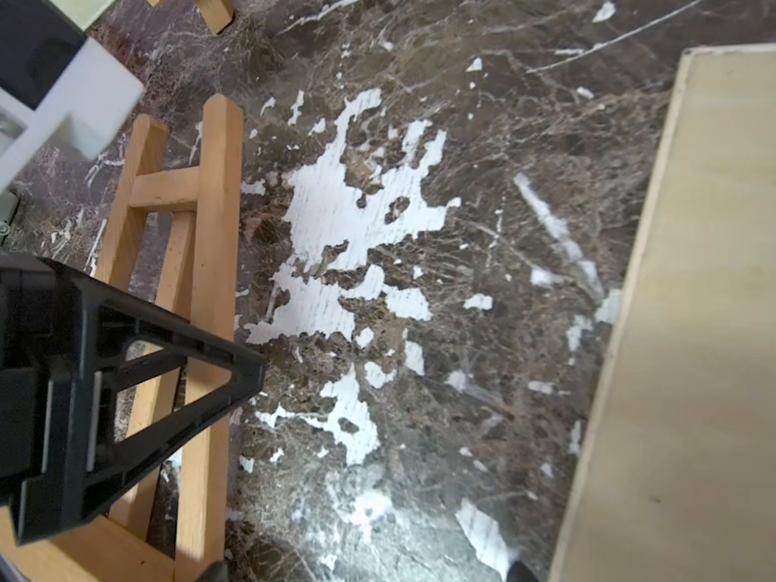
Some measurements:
How deep is the pale plywood board at x=768, y=531 relative to the fingertips, in the gripper's pointing direction (cm)?
Answer: 1.5
Do we move right or left to line up with the pale plywood board at x=768, y=531?
Answer: right
